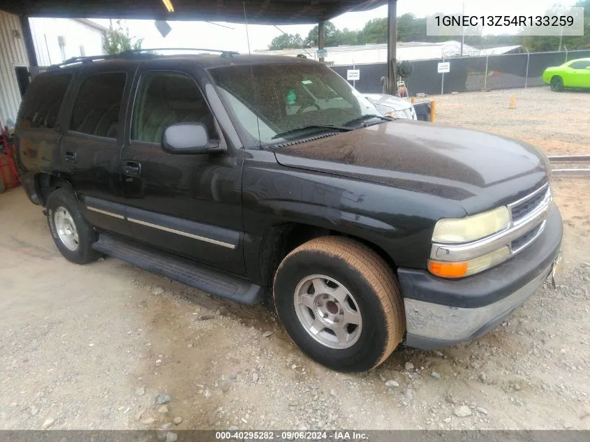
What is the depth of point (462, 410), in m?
2.500
